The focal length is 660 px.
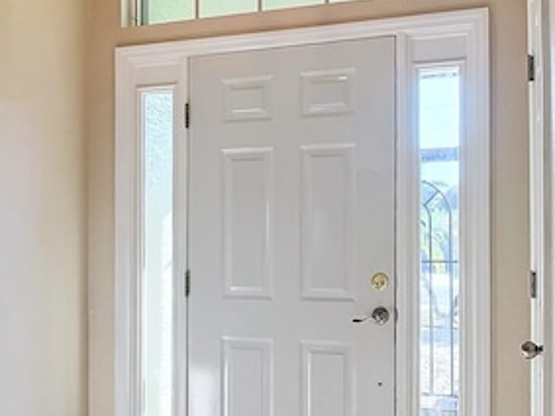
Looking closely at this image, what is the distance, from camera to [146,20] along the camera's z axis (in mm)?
3012

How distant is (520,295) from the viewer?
92.1 inches

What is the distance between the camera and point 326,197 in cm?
261

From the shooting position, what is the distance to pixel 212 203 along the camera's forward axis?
2.76 meters

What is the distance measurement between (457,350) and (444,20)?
121 cm

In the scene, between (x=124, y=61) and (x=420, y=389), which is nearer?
(x=420, y=389)

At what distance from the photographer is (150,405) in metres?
2.84

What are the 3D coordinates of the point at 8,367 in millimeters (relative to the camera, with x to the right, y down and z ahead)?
(-1008, 602, 2429)

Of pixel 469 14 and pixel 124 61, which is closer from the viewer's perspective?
pixel 469 14

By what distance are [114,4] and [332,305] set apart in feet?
5.35

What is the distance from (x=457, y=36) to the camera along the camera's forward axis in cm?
250

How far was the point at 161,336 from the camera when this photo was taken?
2.84 metres

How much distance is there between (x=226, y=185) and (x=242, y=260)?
32cm

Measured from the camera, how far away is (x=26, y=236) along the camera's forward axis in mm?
2552

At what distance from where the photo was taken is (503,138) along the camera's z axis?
2.40m

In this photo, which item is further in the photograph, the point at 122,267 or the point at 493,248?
the point at 122,267

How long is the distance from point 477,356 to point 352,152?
0.89 meters

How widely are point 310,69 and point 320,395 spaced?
4.21ft

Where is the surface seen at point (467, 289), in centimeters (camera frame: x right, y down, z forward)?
(69, 30, 241)

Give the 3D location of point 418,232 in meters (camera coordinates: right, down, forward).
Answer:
(0.53, 0.10, 2.50)

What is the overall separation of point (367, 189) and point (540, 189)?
85cm
